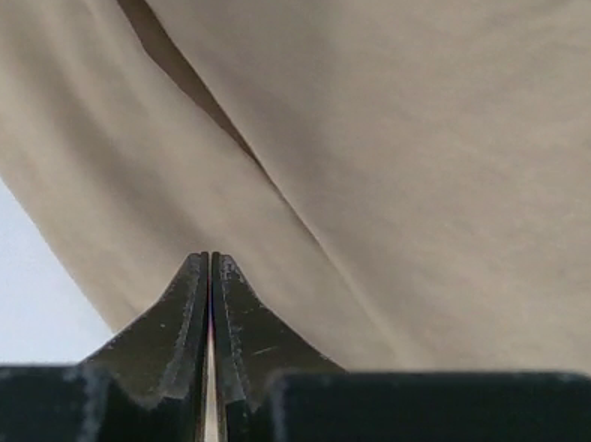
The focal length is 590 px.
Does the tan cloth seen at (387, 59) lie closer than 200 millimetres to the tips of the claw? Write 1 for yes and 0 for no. 1
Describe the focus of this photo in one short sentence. The image looks soft and slightly blurry.
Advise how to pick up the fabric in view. Pinch a fold and lift gently.
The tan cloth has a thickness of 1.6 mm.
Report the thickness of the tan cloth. The tan cloth is 1.6 mm thick.
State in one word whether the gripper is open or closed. Closed
